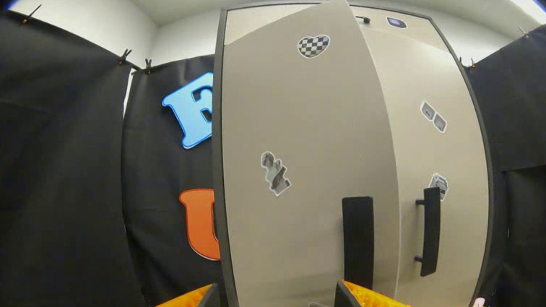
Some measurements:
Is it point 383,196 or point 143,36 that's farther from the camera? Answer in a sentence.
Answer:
Point 143,36 is farther.
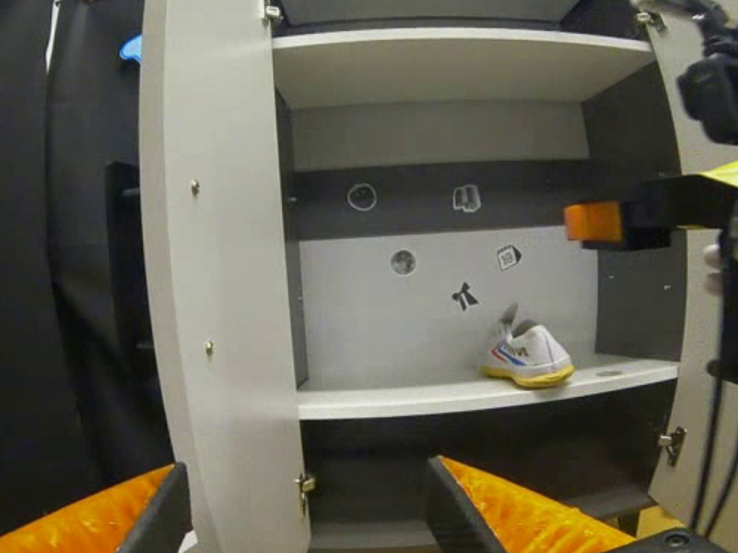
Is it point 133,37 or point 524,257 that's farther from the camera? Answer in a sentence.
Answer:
Point 133,37 is farther.
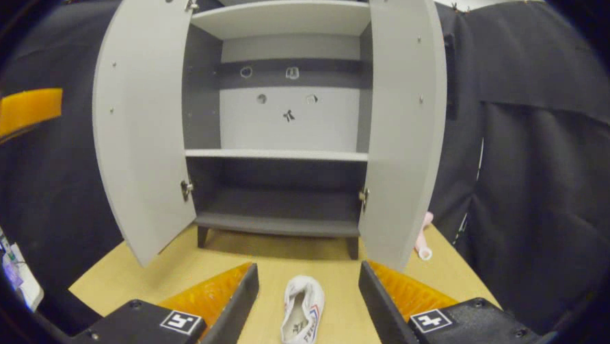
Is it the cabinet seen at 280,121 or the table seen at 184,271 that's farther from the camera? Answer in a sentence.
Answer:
The cabinet is farther.
